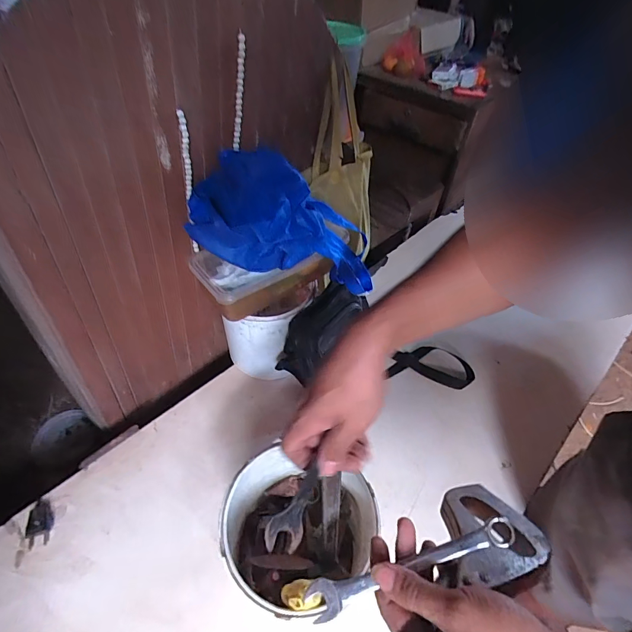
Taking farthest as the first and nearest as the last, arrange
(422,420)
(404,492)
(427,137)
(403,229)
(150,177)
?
(427,137)
(403,229)
(422,420)
(404,492)
(150,177)

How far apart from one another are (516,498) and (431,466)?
0.143 m

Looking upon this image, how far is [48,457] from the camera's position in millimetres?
1087

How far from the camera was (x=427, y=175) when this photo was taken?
1394mm

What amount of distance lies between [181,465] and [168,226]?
0.397 meters

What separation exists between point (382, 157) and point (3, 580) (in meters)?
1.419

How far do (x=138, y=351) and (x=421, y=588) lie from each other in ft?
1.948

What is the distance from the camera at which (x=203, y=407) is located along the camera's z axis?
0.712 metres

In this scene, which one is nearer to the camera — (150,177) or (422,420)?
(150,177)

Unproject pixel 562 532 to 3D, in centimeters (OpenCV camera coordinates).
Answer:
(33.9, 29.7, 52.1)

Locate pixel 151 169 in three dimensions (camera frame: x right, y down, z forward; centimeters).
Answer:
(-20.8, -18.4, 48.0)

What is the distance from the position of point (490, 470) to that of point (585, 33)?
1356mm

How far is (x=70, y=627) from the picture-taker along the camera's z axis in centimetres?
49.0

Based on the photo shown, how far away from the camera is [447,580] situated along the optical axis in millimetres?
314

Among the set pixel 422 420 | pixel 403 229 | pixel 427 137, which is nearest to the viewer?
pixel 422 420

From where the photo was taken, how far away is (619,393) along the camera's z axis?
138.9 cm

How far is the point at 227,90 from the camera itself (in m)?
0.487

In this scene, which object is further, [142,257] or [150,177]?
[142,257]

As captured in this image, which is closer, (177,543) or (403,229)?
(177,543)

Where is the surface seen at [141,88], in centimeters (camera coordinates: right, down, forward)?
(-19.0, -24.8, 41.4)

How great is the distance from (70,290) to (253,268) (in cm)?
24.2

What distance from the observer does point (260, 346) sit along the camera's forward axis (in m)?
0.691

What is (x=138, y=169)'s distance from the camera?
1.536ft
